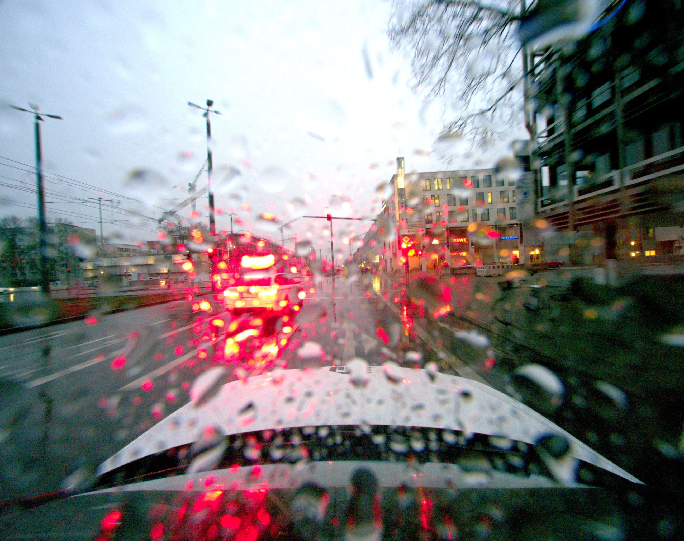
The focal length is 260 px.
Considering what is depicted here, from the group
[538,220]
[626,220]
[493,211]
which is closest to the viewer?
[626,220]

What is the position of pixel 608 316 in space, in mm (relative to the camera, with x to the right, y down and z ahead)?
(6376, 1131, 6236)

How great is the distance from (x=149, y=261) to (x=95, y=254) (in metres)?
69.4

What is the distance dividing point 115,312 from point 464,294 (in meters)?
14.6

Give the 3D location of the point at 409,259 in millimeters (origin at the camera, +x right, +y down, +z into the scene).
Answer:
(14893, -2270, 60589)

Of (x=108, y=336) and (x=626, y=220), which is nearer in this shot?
(x=108, y=336)

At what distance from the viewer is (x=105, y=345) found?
5.62 m

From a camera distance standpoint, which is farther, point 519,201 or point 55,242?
point 55,242

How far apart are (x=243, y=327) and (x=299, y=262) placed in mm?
41978

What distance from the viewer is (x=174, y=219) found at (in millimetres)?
20120

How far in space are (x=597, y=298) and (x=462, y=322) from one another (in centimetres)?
453

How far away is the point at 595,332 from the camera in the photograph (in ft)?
17.0

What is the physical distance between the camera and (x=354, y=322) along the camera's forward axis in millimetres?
7221

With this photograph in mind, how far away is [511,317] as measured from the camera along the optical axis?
6.60 m

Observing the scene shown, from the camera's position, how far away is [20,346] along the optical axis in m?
5.72

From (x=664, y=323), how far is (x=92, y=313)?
16833mm

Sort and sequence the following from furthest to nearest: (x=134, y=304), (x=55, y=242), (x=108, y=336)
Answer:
1. (x=55, y=242)
2. (x=134, y=304)
3. (x=108, y=336)

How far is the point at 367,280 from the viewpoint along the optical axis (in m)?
66.9

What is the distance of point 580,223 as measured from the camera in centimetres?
1471

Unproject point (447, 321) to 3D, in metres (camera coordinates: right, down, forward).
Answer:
(2.82, 1.45, 7.12)

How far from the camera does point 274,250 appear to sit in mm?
8078

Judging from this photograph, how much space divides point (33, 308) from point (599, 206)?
27840 millimetres

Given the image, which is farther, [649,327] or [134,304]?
[134,304]
